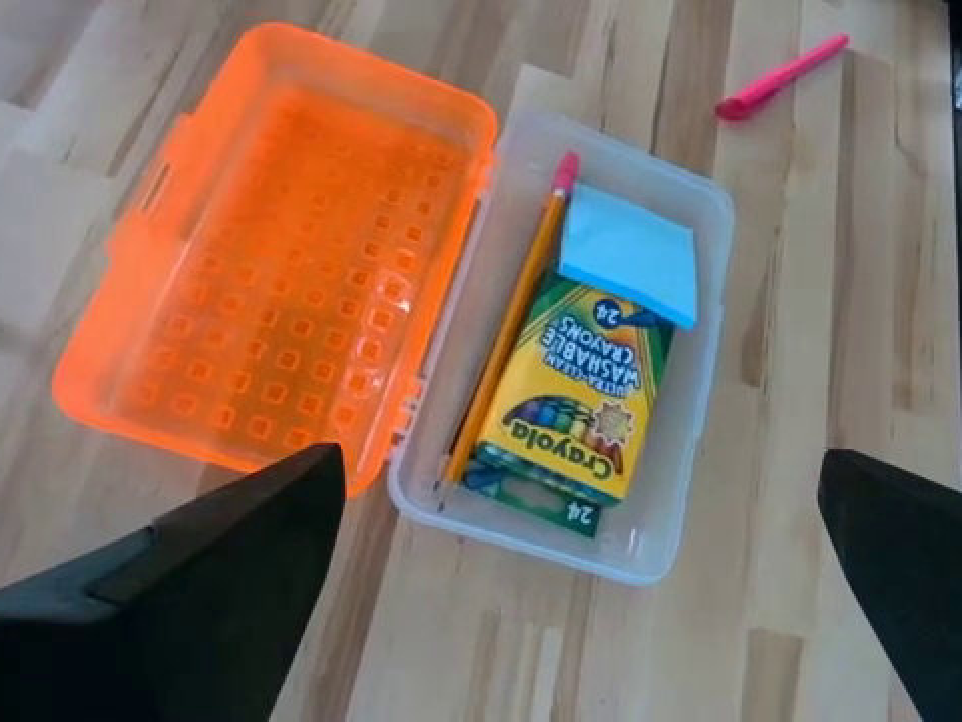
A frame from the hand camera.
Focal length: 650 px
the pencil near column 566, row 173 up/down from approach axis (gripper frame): up 0.033 m
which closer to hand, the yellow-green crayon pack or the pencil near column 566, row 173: the yellow-green crayon pack
